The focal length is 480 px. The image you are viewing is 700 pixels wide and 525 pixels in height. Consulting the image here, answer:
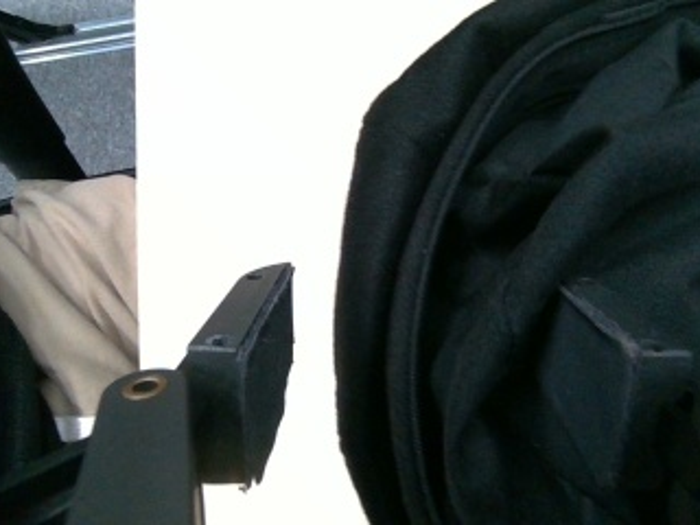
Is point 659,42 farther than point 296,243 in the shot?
No

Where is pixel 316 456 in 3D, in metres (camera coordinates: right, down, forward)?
(-0.010, 0.060, 0.148)

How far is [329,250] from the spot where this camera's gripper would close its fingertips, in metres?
0.064

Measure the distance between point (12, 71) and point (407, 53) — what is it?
320mm

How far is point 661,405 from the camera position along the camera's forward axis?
0.067 m

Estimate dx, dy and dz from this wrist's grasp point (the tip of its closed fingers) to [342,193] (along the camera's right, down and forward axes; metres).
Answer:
(-0.016, -0.032, 0.068)

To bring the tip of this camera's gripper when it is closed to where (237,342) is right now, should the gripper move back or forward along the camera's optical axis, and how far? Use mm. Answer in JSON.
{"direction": "back", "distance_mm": 42}

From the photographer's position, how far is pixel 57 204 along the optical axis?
30.1 centimetres

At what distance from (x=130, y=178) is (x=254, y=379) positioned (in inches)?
11.11

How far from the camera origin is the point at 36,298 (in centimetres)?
26.6

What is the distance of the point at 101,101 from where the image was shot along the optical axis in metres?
1.015

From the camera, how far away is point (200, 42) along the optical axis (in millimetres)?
211

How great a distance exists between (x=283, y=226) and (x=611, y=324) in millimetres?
125

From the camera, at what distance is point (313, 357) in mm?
159

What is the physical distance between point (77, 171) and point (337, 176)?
1.256ft

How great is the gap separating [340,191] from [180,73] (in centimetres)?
9.1

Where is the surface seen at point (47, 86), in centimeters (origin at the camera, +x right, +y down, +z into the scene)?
(-65.1, -37.9, 103.9)

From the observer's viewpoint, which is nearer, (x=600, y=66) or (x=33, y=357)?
(x=600, y=66)

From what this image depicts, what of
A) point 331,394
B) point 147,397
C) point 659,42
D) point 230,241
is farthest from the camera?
point 230,241

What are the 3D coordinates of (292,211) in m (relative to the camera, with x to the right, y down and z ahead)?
(-0.022, -0.019, 0.179)

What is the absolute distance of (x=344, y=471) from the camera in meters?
0.146

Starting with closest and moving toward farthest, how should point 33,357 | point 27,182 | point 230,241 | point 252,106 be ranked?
1. point 230,241
2. point 252,106
3. point 33,357
4. point 27,182

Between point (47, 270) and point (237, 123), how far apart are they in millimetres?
172

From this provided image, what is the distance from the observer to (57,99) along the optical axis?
3.364ft

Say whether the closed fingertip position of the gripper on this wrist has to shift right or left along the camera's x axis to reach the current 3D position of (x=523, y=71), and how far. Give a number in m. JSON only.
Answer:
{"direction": "right", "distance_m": 0.028}

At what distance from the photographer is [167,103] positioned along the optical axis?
0.657ft

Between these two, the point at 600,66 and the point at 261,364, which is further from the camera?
the point at 600,66
